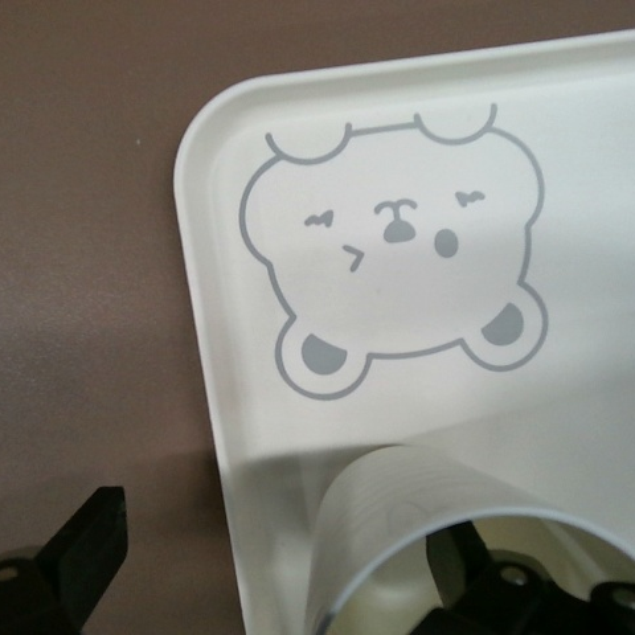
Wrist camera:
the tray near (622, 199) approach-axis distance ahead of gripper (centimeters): 2
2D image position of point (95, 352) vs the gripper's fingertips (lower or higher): higher
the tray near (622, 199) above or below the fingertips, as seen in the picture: above
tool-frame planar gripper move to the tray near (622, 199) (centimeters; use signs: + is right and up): [12, 10]
